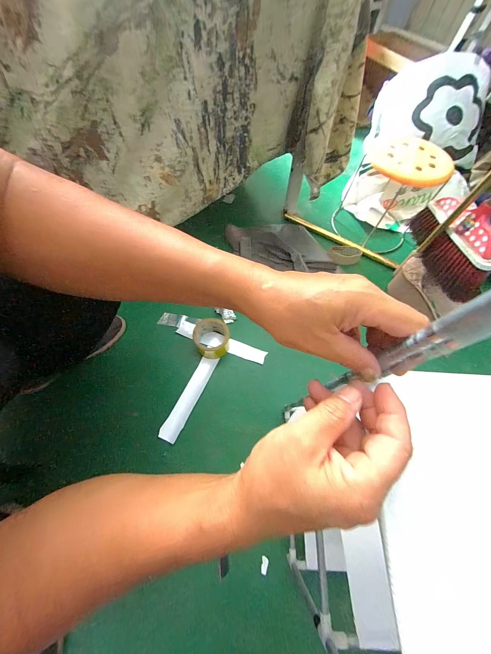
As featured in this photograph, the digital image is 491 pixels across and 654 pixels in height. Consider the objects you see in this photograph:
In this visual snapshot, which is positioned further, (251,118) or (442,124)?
(442,124)

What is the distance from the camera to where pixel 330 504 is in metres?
0.138

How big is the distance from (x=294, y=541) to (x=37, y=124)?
2.873 feet

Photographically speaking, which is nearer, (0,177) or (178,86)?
(0,177)

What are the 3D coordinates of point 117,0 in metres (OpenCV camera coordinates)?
(-0.176, -0.451, 0.315)

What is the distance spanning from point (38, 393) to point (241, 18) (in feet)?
2.671

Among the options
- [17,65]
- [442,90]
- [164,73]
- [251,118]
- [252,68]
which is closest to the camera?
[17,65]

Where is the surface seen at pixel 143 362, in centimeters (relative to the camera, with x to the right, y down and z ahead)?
(-27.4, 9.4, 60.9)

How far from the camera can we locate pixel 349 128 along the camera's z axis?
63.5cm

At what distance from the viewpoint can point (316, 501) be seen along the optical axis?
0.140 meters

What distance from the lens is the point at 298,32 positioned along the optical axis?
423 mm

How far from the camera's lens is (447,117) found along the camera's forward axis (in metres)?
0.780

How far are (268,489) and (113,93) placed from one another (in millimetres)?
602

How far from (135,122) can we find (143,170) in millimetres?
78

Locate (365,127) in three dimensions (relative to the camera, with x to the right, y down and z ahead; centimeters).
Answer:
(67.0, -111.4, 127.2)

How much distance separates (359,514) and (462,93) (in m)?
1.261

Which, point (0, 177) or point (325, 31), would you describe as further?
point (325, 31)

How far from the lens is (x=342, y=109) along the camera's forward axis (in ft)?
2.001

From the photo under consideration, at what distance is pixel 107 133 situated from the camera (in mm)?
421

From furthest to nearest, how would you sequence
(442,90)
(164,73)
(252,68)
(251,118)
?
(442,90) → (251,118) → (252,68) → (164,73)

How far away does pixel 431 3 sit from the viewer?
1.105m

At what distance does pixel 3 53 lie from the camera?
30.4 centimetres

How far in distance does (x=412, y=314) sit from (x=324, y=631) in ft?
1.255
